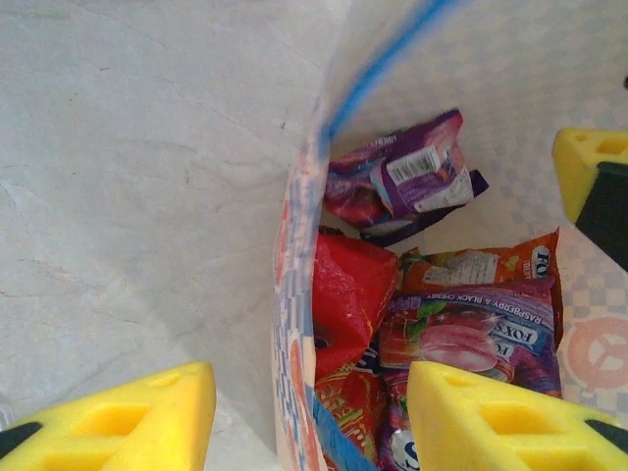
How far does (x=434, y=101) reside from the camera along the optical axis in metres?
0.246

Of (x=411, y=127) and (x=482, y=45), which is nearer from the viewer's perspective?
(x=482, y=45)

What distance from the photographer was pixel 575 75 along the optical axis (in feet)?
0.684

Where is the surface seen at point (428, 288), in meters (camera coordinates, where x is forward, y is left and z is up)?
(0.320, -0.100, -0.043)

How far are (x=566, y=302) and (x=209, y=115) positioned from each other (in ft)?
1.176

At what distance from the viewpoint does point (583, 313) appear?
28.0 centimetres

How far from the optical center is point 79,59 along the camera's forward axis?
371 mm

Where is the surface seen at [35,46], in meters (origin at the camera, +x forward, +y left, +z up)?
(0.363, 0.260, 0.181)

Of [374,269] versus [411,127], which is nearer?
[374,269]

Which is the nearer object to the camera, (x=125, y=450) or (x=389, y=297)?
(x=125, y=450)

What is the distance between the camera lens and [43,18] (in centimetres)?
37.1

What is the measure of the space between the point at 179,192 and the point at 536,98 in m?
0.297

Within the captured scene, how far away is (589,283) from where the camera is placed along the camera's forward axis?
0.915 feet

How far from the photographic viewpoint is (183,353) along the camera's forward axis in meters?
0.338

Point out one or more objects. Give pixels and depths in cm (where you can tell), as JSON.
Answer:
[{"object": "purple packet", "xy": [407, 177], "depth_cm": 28.1}, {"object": "paper bag", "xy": [295, 295]}]

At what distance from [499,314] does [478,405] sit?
0.226 meters

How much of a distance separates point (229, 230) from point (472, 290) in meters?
0.220

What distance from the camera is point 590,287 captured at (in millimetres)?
278
